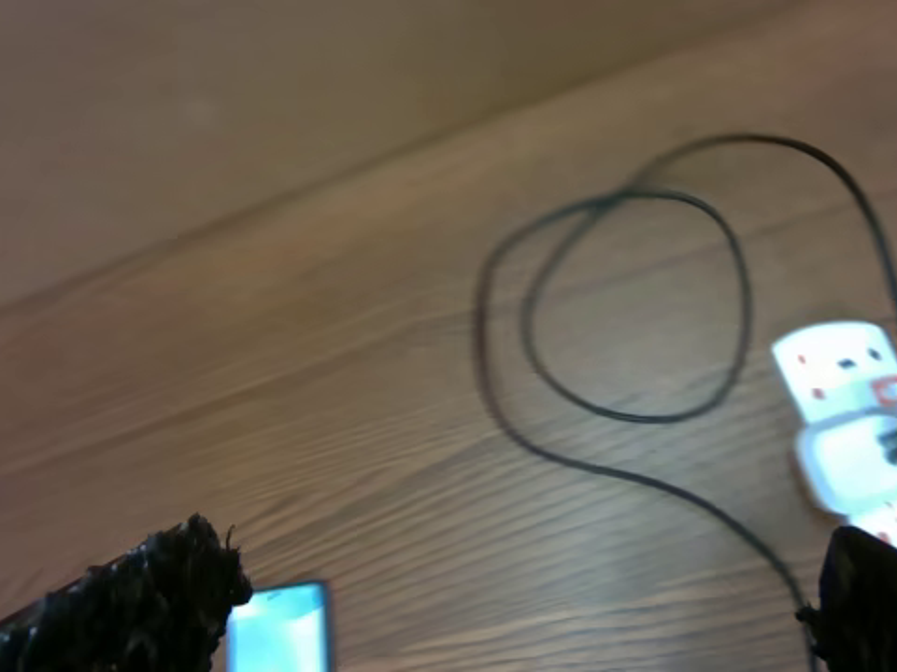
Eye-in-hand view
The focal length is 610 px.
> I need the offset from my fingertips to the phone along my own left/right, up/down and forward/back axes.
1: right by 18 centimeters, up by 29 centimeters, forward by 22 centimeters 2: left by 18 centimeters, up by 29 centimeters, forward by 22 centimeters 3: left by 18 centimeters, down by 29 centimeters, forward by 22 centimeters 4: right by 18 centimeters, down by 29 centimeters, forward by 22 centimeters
3: left by 18 centimeters, down by 29 centimeters, forward by 22 centimeters
